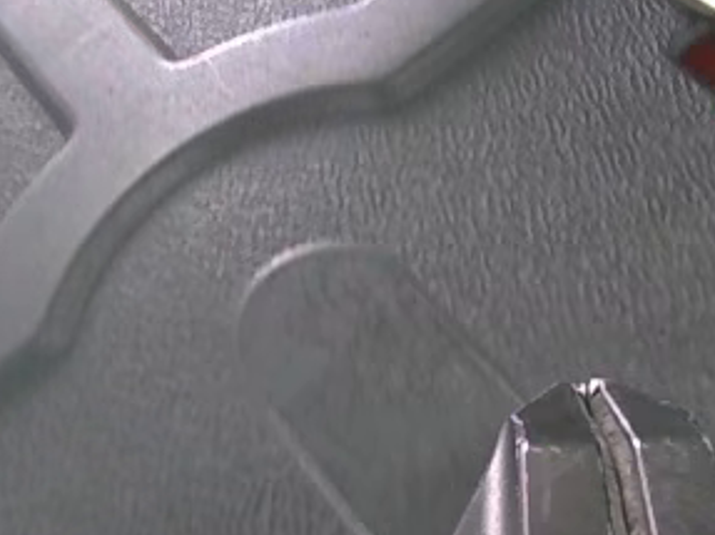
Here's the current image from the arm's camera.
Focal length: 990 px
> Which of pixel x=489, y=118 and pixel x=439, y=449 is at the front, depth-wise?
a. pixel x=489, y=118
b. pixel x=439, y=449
b. pixel x=439, y=449
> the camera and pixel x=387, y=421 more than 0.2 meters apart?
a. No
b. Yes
a. No
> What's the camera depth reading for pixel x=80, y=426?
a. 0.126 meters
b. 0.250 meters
a. 0.126 meters
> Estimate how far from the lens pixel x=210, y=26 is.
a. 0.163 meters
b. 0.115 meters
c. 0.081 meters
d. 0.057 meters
a. 0.163 meters
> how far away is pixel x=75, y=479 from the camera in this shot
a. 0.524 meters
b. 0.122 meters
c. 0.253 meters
b. 0.122 meters
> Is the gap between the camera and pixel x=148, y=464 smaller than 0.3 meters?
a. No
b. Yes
b. Yes
